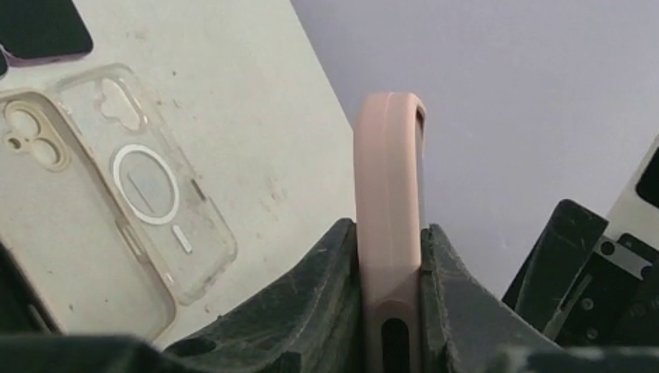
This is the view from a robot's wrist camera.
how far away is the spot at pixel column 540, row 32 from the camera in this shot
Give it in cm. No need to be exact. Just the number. 73
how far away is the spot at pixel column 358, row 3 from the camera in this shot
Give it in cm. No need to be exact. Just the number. 79
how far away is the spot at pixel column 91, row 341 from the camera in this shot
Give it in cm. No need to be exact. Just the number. 4
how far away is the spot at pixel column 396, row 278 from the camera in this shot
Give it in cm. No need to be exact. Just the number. 11
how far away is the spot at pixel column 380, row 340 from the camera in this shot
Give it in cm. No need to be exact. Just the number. 11
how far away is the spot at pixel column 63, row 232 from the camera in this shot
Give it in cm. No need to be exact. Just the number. 33
